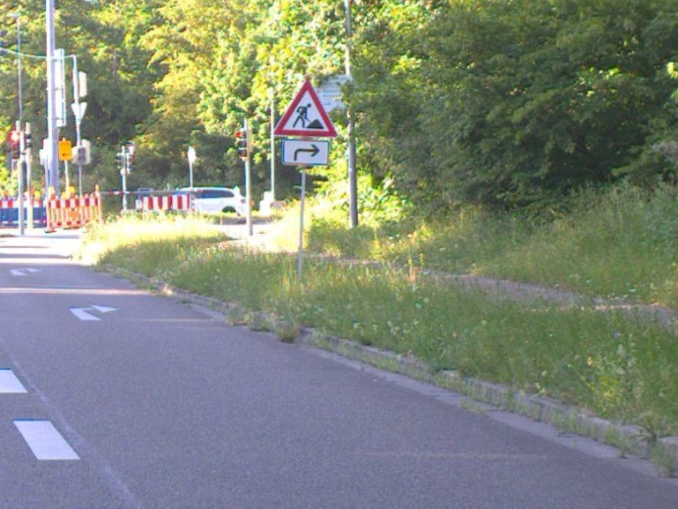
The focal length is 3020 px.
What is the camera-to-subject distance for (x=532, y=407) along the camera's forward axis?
21.8 meters

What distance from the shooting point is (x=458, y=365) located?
25.1 metres

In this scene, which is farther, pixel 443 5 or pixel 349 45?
pixel 349 45

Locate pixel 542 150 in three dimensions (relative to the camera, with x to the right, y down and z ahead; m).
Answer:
(3.40, -1.73, 50.78)

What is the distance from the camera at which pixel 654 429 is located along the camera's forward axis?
1883 cm

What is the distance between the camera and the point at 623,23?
5028cm

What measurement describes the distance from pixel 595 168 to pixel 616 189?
0.90 metres

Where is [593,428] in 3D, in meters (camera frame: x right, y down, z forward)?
(1.64, 1.11, 19.66)

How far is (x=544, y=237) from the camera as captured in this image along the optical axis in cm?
5045

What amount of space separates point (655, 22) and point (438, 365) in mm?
25172

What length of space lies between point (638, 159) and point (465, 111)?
11.0ft

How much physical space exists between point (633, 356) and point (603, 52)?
30.3 meters

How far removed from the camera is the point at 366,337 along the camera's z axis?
100 feet

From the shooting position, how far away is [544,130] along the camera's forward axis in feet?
166

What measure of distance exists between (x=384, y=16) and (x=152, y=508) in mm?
47901

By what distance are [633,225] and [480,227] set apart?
1310cm

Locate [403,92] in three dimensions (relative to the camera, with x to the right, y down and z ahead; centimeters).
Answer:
(120, -305, 5712)

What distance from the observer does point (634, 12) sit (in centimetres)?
5052

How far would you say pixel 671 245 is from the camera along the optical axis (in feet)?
130
